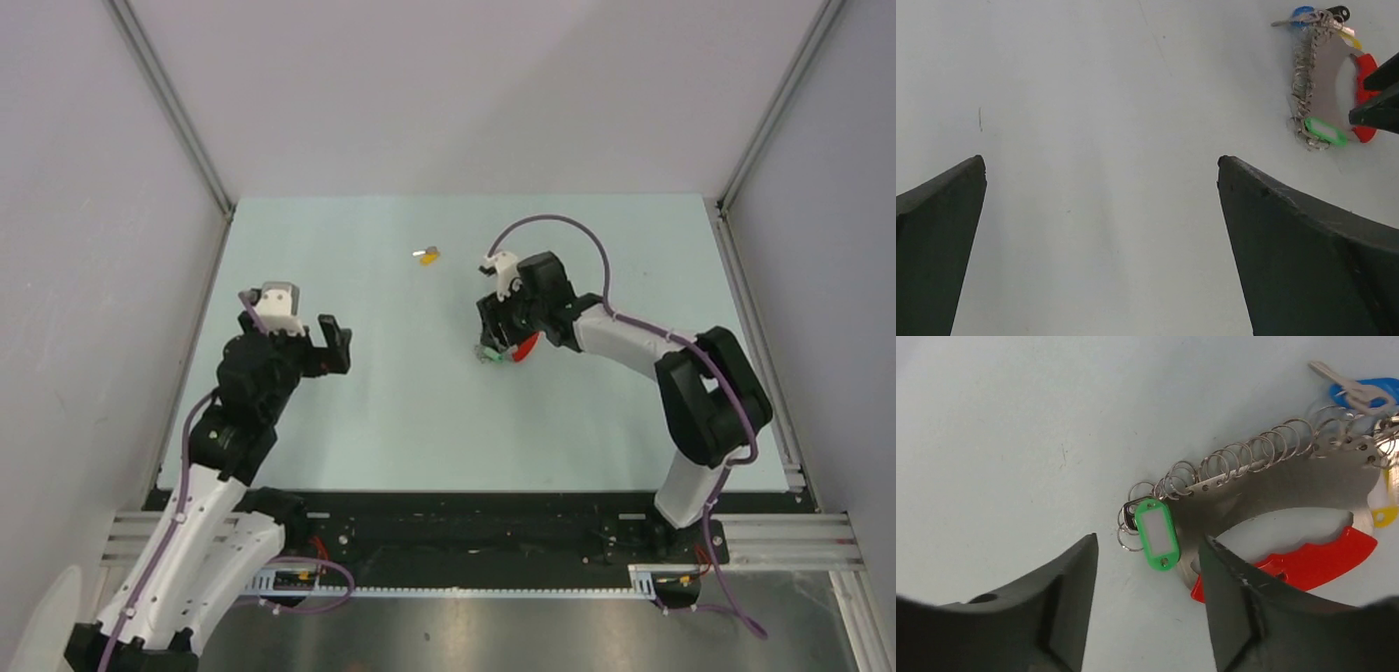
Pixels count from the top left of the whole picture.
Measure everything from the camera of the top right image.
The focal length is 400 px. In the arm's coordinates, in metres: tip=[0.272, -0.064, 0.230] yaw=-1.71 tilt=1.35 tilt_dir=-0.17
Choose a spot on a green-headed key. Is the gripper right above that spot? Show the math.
Green-headed key: pixel (1325, 132)
Where the gripper would land: (1076, 254)
Offset right in the image ≈ 0.263 m
Offset up in the image ≈ 0.125 m
Image right, in the arm's axes = (cos(yaw), sin(yaw)) = (cos(-1.71), sin(-1.71)) = (-0.139, -0.990)
Image up, in the arm's axes = (-sin(yaw), cos(yaw)) = (0.990, -0.139)
Move = offset right × image right + offset up × image up = 0.263 × (-0.139, -0.990) + 0.125 × (0.990, -0.139) = (0.087, -0.278) m
Goal = tip + move = (0.272, -0.064) + (0.087, -0.278) = (0.359, -0.342) m
Length of the move = √(0.087² + (-0.278)²) = 0.291 m
Lined up (within 0.02 m)? 0.291 ≥ 0.02, so no
